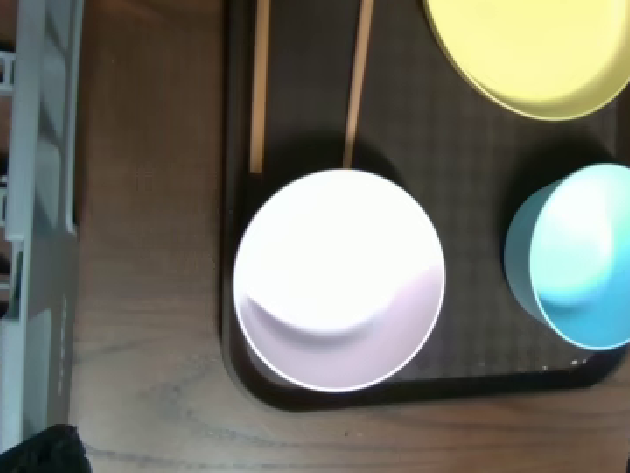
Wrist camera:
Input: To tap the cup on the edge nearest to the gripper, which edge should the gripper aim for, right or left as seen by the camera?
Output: left
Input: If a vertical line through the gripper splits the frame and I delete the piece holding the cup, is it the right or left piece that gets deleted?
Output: right
